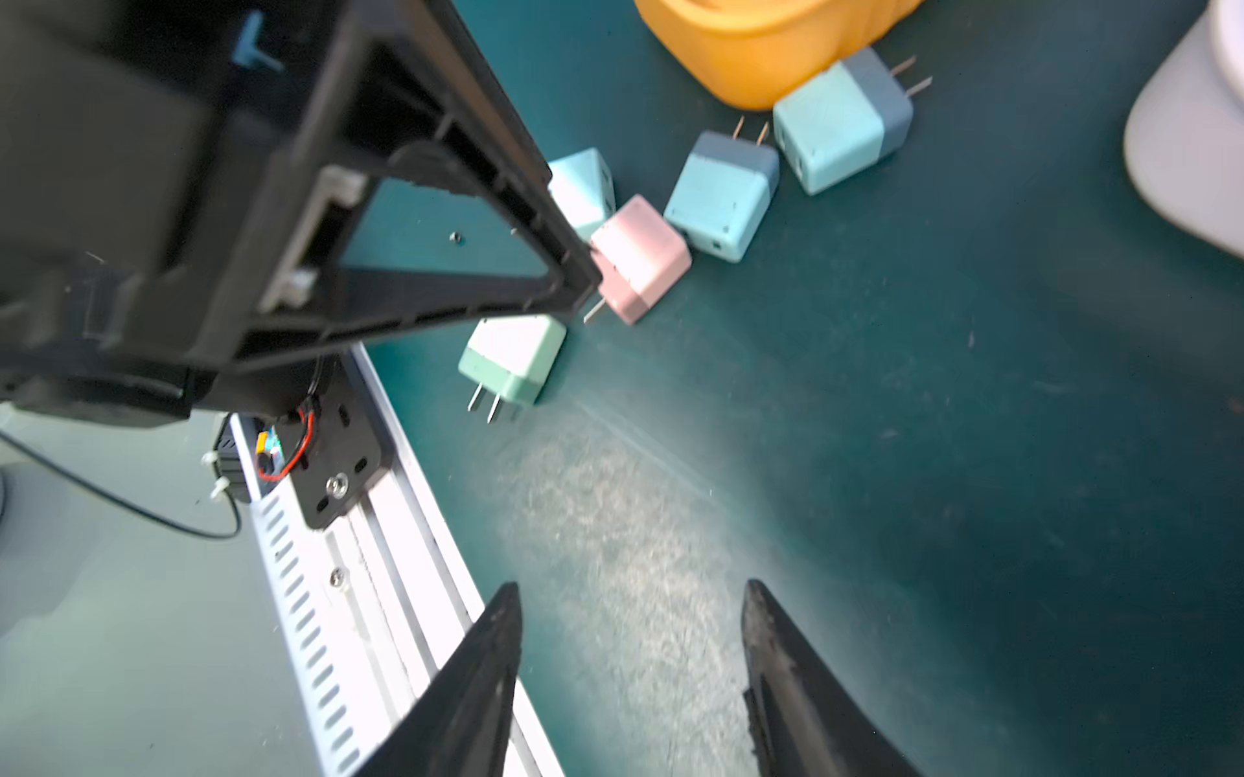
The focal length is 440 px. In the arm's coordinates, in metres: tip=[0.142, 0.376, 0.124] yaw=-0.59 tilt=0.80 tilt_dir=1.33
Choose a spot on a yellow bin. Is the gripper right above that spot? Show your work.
Yellow bin: pixel (753, 46)
Where the gripper would land: (716, 562)
Error right in the image ≈ 0.034 m
Error up in the image ≈ 0.195 m
Image right, in the arm's axes = (cos(yaw), sin(yaw)) = (cos(-0.59), sin(-0.59)) = (0.831, -0.556)
Image up, in the arm's axes = (-sin(yaw), cos(yaw)) = (0.556, 0.831)
Move = error right × image right + error up × image up = 0.034 × (0.831, -0.556) + 0.195 × (0.556, 0.831) = (0.137, 0.143) m
Goal = tip + move = (0.142, 0.376) + (0.137, 0.143) = (0.279, 0.519) m
Length of the move = √(0.137² + 0.143²) = 0.198 m
Lined up (within 0.02 m)? 0.198 ≥ 0.02, so no
